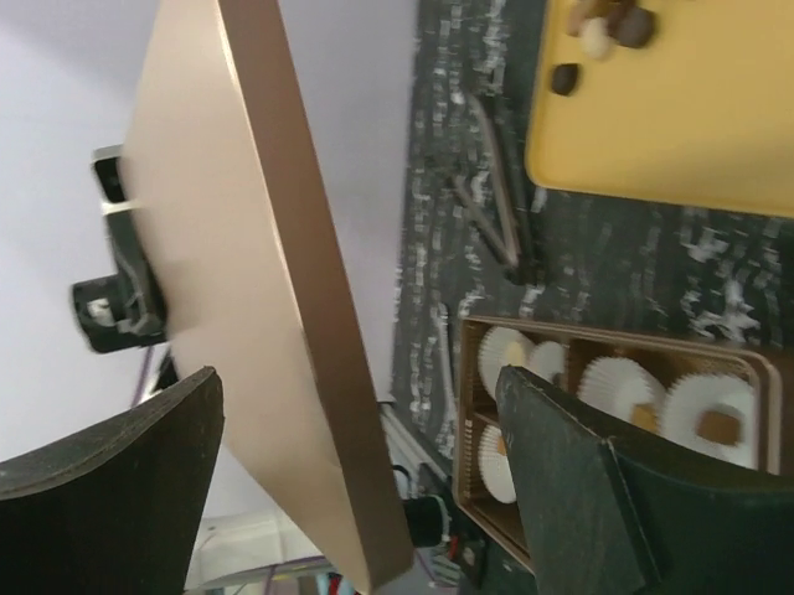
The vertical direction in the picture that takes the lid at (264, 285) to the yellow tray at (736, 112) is up.
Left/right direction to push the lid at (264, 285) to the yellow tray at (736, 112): right.
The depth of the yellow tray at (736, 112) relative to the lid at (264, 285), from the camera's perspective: farther.
